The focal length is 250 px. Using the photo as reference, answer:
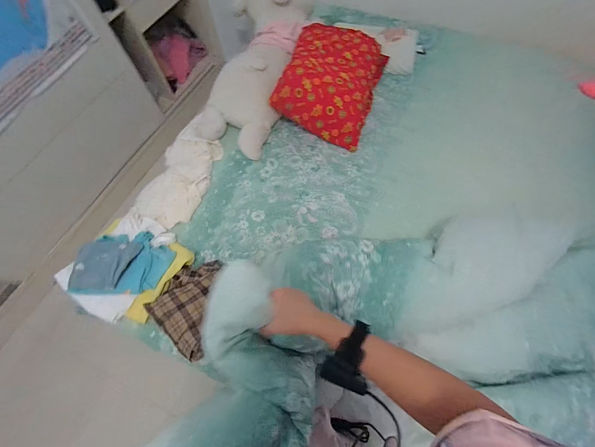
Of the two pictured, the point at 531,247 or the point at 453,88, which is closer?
the point at 531,247

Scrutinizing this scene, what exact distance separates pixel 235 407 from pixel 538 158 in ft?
4.82

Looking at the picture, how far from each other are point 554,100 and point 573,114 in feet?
0.34

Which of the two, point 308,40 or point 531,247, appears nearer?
point 531,247

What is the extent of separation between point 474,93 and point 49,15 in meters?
1.88

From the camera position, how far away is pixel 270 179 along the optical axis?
1.02 m

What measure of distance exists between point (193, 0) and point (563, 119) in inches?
85.85

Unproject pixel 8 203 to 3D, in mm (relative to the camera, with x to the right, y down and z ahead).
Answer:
(-1327, -93, 1159)

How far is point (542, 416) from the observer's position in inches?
23.58

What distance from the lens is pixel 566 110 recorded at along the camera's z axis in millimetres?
1136

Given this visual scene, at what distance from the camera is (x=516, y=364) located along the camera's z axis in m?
0.70

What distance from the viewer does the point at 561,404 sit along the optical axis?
62.5 cm

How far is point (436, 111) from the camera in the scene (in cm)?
117.5

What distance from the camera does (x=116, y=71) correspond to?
131.7 cm

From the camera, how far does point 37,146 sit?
3.841 feet

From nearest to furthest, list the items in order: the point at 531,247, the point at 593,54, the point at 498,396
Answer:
the point at 498,396 < the point at 531,247 < the point at 593,54

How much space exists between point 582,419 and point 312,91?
1236mm

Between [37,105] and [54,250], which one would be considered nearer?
[37,105]

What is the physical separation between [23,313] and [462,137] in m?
2.29

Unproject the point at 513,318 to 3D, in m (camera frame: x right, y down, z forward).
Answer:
(0.603, 0.265, 0.705)

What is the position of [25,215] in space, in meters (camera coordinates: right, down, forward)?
(-1.336, -0.038, 1.242)

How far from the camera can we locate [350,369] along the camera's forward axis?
0.38m

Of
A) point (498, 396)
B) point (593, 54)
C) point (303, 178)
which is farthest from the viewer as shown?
point (593, 54)
